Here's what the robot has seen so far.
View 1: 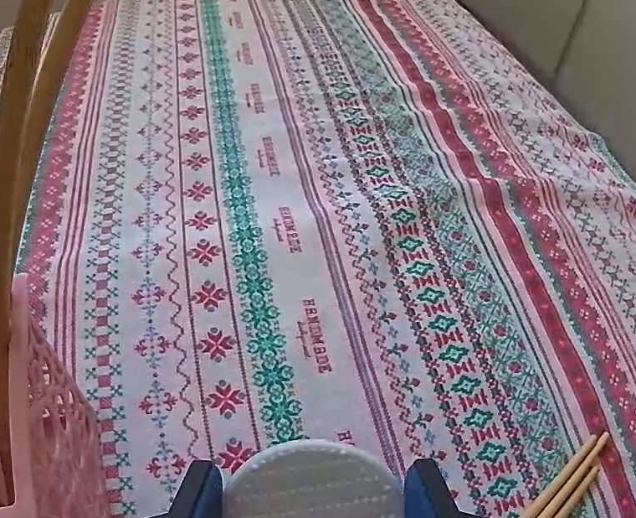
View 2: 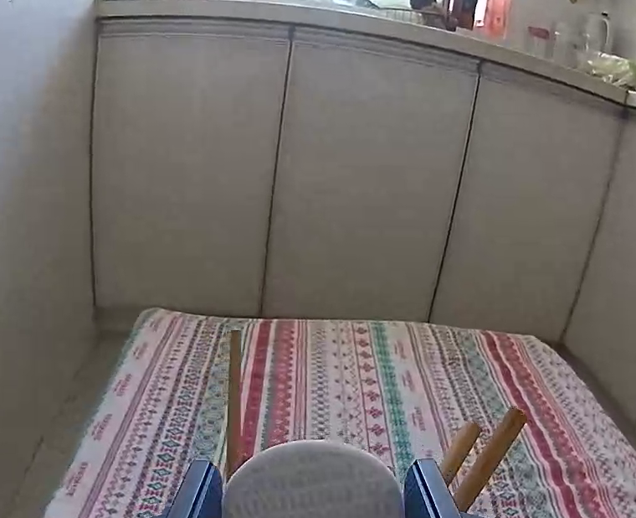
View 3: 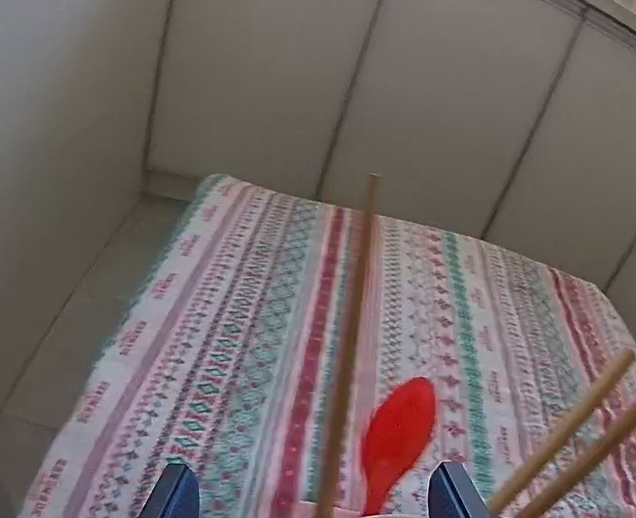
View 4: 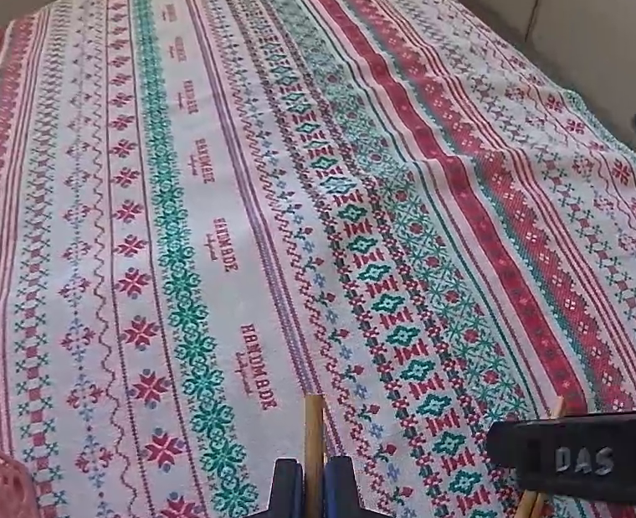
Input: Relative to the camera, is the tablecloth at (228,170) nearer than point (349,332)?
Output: No.
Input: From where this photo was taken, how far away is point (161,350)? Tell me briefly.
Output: Close to 22.7 cm.
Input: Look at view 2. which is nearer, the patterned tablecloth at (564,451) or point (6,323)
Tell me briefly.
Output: The patterned tablecloth at (564,451) is the nearer one.
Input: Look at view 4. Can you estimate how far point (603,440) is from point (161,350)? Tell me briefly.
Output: About 18.9 cm, straight-line.
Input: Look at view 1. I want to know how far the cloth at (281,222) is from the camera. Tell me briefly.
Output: 29.6 cm from the camera.
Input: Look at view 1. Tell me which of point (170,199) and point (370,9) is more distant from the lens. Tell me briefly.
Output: Probably point (370,9).
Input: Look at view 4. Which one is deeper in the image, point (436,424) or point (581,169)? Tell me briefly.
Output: Point (581,169) is deeper.
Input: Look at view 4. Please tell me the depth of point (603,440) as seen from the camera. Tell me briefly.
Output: It's about 9.5 cm away.
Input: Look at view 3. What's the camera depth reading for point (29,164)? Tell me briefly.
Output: The camera is 58.5 cm from point (29,164).
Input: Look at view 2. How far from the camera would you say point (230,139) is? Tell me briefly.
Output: The camera is 104.3 cm from point (230,139).
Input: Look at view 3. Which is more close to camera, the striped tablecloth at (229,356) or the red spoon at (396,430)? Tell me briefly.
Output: The nearer one is the red spoon.
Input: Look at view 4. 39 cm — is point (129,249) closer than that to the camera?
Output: Yes.
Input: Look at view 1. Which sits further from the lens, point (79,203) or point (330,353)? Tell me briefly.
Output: Point (79,203), I'd say.
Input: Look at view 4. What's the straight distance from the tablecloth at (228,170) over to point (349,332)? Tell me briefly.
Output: About 12.9 cm.
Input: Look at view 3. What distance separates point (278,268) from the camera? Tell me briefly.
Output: Roughly 50.8 cm.
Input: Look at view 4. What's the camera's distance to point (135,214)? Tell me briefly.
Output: It's 28.3 cm away.
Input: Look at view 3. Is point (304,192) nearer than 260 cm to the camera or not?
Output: Yes.
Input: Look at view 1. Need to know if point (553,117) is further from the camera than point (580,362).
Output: Yes.
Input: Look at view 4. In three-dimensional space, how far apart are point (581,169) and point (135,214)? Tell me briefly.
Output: I'd say 27.8 cm.
